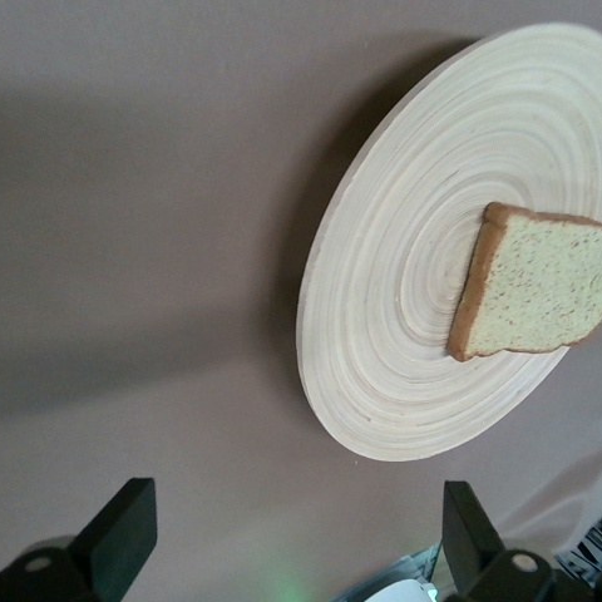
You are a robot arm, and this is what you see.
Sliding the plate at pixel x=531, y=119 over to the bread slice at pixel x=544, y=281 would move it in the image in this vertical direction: down.
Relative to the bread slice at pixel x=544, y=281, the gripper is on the left.
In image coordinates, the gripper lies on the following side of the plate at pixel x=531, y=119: left.
